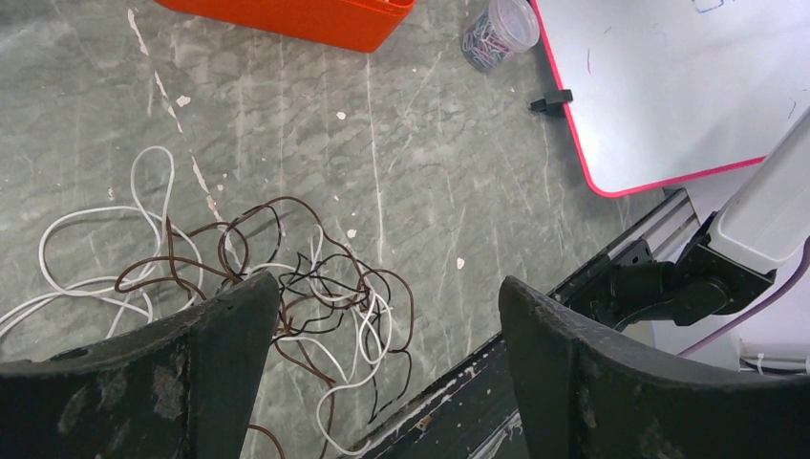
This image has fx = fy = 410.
axial distance tip to the orange bin near (x=352, y=24): 23.9 centimeters
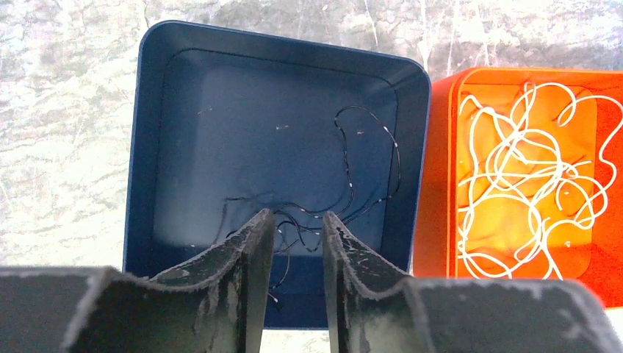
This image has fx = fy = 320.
axial distance tip to the orange tray near (x=585, y=250): 5.9 centimeters
